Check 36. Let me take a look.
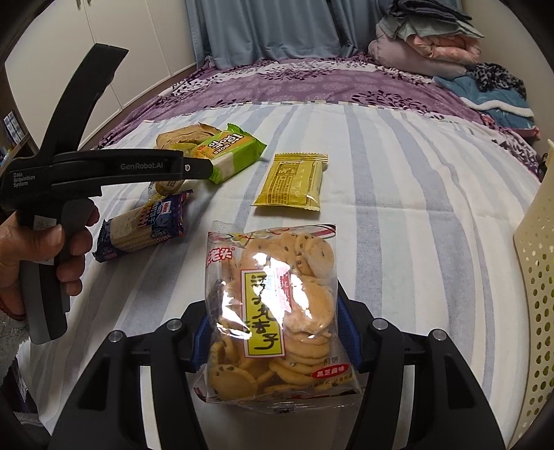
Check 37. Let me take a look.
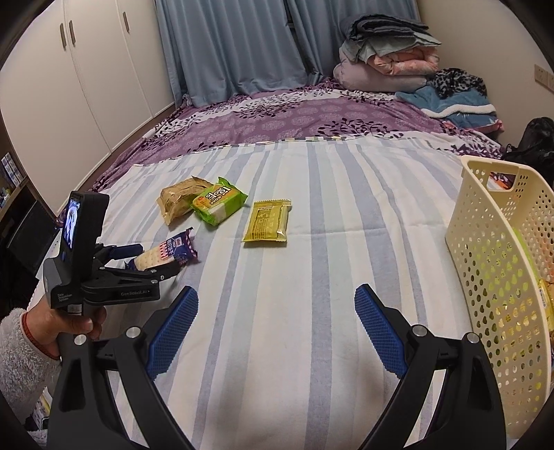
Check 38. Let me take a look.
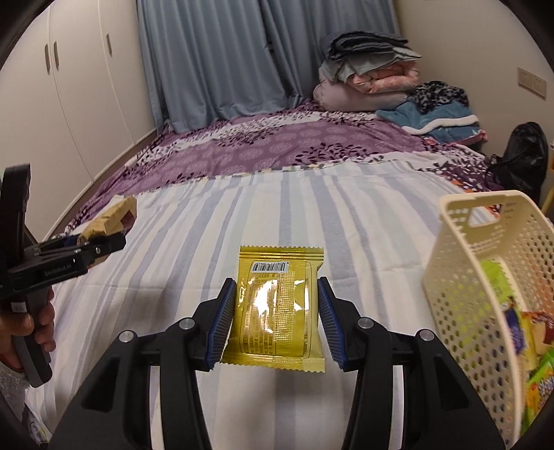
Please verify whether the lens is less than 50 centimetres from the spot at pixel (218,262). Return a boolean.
true
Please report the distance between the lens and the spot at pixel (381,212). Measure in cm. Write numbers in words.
thirty-one centimetres
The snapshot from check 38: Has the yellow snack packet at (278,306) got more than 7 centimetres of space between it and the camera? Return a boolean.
true
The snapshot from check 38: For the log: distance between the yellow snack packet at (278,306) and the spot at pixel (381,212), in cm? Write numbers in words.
twenty-seven centimetres
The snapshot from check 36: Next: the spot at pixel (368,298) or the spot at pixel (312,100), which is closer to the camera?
the spot at pixel (368,298)
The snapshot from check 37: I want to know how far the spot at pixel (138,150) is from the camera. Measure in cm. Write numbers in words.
ninety-one centimetres
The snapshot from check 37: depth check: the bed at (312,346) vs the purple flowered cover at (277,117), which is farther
the purple flowered cover
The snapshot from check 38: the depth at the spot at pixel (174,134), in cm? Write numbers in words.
one hundred thirty-four centimetres
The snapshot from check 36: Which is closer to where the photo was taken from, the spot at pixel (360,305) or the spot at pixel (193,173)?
the spot at pixel (360,305)
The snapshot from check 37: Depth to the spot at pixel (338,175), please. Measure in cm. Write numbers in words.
thirty-four centimetres
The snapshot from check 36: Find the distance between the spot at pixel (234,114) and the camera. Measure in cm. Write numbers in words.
thirty-eight centimetres
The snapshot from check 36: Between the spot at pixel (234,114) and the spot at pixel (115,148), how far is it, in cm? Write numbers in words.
thirty-eight centimetres
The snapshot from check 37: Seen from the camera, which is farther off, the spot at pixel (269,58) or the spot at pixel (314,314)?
the spot at pixel (269,58)
